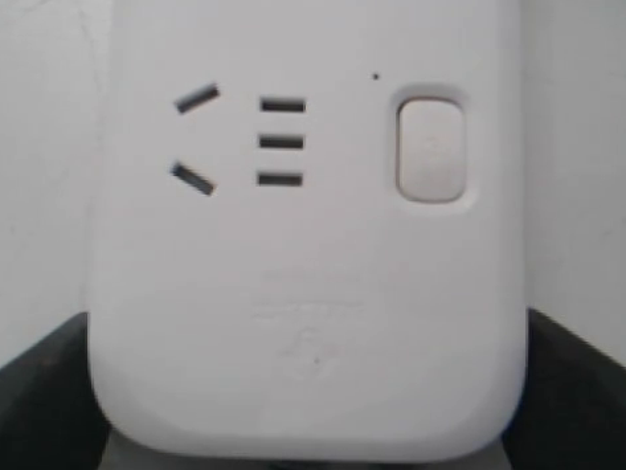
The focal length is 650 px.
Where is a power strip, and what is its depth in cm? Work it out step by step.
Position in the image: (303, 266)
Edges: (109, 191), (522, 191)
Size in pixels = 522 − 109 = 413 px
True size ≈ 6.7 cm
Depth = focal length × true size ÷ size in pixels = 650 × 6.7 ÷ 413 = 10.5 cm
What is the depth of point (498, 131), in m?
0.107
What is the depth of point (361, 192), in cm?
10.4
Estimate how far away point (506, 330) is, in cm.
10.2
